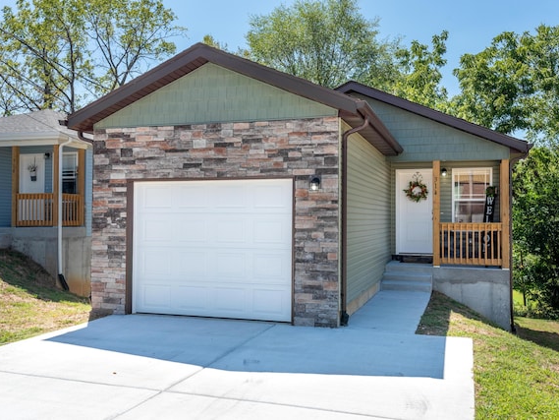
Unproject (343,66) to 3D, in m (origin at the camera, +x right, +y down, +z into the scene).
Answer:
(3.39, -7.61, 26.80)

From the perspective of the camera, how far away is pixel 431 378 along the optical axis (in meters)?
5.05

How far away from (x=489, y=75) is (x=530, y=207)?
5285 millimetres

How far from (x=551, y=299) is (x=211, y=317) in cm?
1208

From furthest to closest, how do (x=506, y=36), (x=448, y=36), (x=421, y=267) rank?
(x=448, y=36)
(x=506, y=36)
(x=421, y=267)

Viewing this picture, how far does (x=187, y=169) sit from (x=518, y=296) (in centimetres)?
1868

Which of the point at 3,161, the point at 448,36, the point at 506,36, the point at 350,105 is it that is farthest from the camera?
the point at 448,36

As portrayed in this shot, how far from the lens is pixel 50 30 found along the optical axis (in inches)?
941

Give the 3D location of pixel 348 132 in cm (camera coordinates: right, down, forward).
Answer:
(102, -115, 747)

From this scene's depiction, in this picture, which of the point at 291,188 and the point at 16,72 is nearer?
the point at 291,188

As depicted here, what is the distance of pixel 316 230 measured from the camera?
7.29 m

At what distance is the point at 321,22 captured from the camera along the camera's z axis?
26401 mm

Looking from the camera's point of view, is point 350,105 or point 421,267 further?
point 421,267

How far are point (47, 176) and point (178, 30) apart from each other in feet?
42.4

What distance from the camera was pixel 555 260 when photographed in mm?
15376

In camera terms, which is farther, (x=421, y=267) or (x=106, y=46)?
(x=106, y=46)

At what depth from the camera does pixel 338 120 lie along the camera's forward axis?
7193 mm

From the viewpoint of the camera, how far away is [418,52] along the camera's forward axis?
25.0m

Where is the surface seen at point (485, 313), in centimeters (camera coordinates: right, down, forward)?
(428, 214, 1041)

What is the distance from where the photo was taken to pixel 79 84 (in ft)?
85.2

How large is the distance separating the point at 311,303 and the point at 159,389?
2963 millimetres

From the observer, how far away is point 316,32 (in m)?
26.3

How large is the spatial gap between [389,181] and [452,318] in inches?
179
